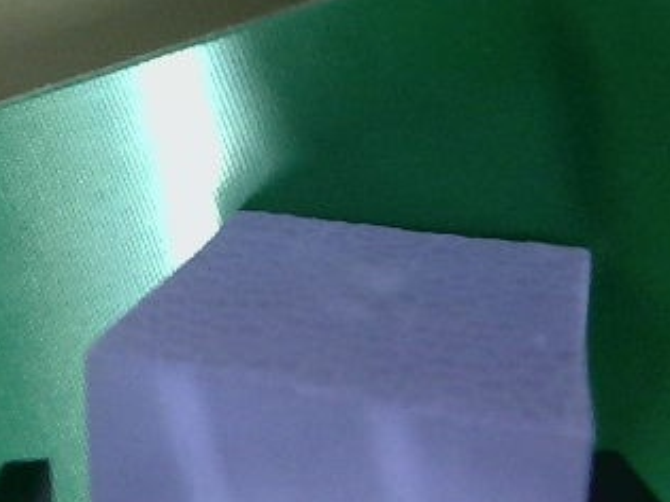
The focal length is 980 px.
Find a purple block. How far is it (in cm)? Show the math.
Pixel: (347, 432)
Endpoints: (88, 428), (594, 428)
Apparent size = 594 - 88 = 506 px
Real size ~ 6.6 cm
Distance from the camera = focal length * real size / apparent size = 980 * 6.6 / 506 = 12.8 cm
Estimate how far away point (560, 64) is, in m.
0.154
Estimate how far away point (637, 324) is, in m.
0.158
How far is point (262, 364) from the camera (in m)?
0.128
